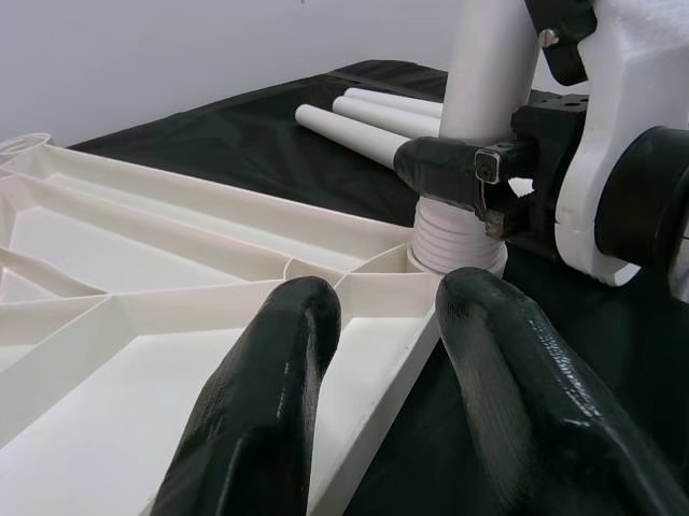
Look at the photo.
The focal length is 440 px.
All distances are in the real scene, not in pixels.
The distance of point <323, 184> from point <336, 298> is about 0.273 metres.
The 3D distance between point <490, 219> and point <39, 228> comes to 0.326 metres.
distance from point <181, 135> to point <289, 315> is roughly 0.461 metres
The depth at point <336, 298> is 0.096 metres.
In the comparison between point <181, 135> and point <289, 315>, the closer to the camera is point <289, 315>.
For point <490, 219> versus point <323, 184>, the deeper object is point <323, 184>.
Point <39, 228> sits 0.318 metres from the camera.
